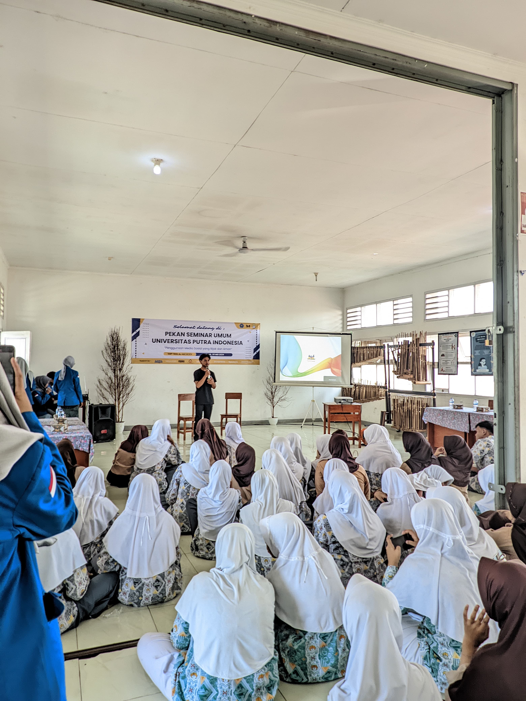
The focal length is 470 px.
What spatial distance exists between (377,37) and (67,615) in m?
3.49

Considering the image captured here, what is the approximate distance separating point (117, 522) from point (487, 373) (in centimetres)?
321

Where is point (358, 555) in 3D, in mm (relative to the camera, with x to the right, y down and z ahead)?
(594, 1274, 2949)

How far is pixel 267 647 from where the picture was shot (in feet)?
6.43

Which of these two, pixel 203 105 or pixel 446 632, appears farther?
pixel 203 105

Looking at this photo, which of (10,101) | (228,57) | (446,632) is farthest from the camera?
(10,101)

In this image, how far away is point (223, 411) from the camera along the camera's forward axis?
10.7 meters

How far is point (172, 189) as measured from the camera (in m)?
4.90

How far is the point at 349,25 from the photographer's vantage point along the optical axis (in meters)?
2.32

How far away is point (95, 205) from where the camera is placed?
5.48 metres

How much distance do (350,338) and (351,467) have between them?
23.2 ft

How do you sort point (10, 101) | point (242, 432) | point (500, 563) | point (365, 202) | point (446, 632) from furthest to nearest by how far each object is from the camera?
1. point (242, 432)
2. point (365, 202)
3. point (10, 101)
4. point (446, 632)
5. point (500, 563)

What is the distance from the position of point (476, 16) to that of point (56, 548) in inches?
135

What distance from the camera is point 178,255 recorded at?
316 inches

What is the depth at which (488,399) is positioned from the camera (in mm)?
7625

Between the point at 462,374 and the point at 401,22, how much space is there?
6812 millimetres

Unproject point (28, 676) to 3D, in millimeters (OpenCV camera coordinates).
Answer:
(-569, 792, 1152)

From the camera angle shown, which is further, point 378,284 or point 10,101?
point 378,284

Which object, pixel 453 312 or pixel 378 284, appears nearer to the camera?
pixel 453 312

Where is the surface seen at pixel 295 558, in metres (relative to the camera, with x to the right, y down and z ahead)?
(0.15, 0.99, 2.25)

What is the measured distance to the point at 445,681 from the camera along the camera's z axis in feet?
6.70

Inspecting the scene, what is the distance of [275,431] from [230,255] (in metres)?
3.89

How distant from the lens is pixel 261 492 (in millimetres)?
3221
